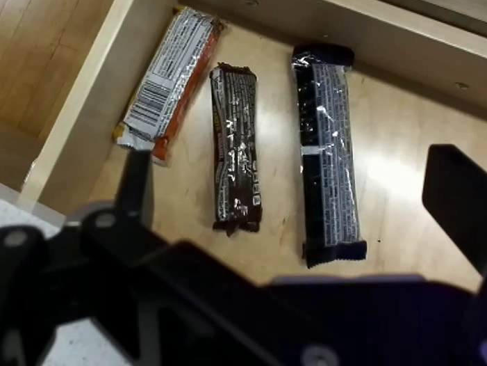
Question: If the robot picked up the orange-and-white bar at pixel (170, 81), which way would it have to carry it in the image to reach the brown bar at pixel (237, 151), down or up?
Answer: down

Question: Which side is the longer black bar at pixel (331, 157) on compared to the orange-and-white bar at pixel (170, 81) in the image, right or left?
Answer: right

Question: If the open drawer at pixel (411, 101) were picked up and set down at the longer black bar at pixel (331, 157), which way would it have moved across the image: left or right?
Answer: left

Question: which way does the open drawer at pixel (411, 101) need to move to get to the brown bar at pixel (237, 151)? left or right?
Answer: left

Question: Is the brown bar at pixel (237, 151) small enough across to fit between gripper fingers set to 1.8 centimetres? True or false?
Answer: false

